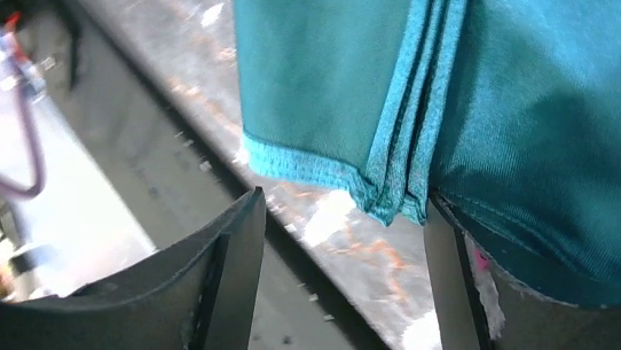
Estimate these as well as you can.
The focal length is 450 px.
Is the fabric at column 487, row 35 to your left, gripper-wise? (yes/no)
no
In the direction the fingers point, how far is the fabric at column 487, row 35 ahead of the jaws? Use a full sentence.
Measured along the approach axis, the fingertips are short of the fabric at column 487, row 35 by 0.02 metres.
